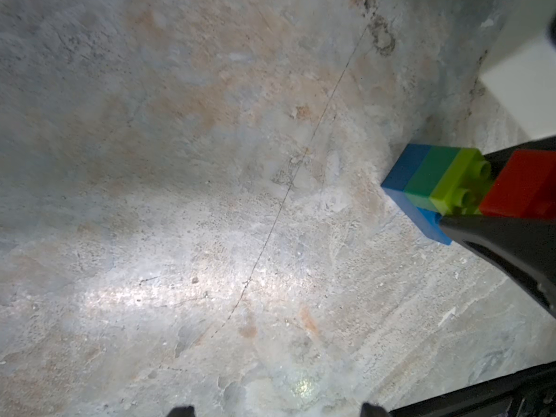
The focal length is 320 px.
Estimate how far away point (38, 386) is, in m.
0.154
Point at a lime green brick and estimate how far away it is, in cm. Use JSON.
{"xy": [457, 195], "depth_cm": 17.1}
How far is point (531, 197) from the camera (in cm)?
14.5
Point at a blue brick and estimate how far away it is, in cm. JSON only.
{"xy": [426, 220], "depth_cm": 19.8}
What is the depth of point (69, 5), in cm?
11.9
